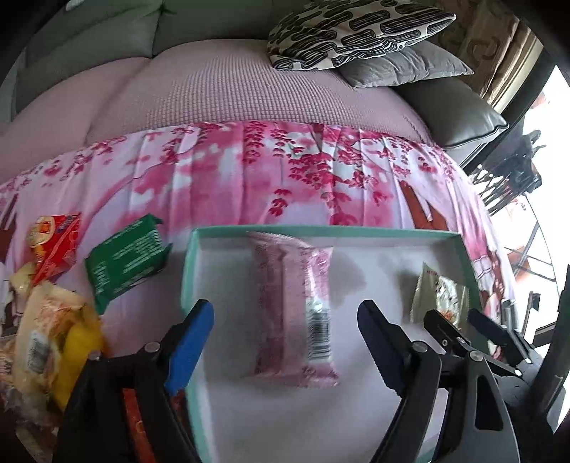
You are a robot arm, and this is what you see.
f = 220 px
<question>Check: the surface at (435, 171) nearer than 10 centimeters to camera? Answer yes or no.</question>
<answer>no</answer>
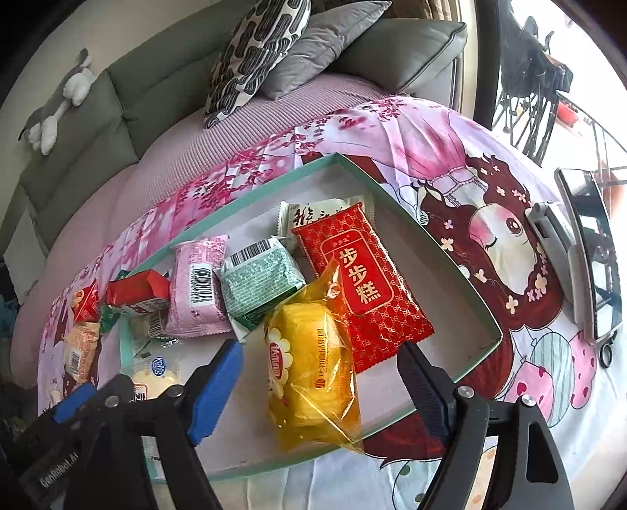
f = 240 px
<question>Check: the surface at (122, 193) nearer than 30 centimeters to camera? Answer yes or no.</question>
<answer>no</answer>
